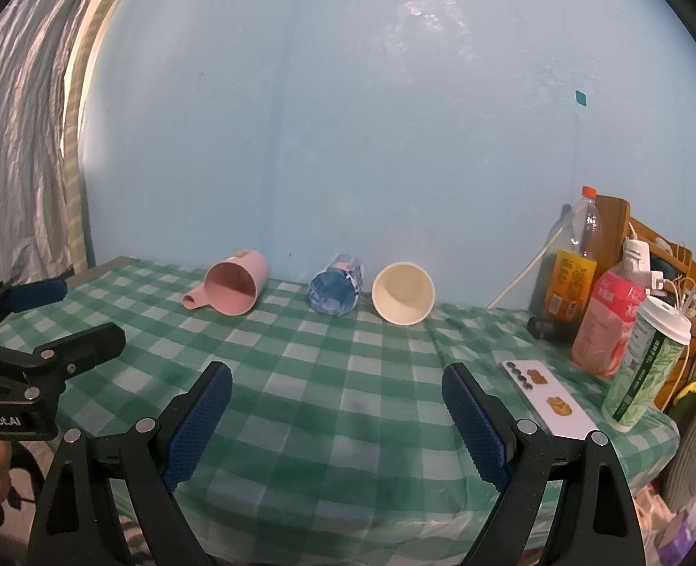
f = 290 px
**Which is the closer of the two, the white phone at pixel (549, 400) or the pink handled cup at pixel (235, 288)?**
The white phone is closest.

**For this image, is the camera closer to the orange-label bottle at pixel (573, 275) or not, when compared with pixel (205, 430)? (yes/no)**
no

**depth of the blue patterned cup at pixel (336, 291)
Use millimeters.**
Roughly 391 mm from the viewpoint.

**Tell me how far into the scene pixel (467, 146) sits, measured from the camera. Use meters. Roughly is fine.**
Approximately 0.42 m.

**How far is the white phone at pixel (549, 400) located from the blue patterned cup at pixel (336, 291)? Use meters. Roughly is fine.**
Looks like 0.31 m.

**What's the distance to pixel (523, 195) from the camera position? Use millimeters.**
435 mm.

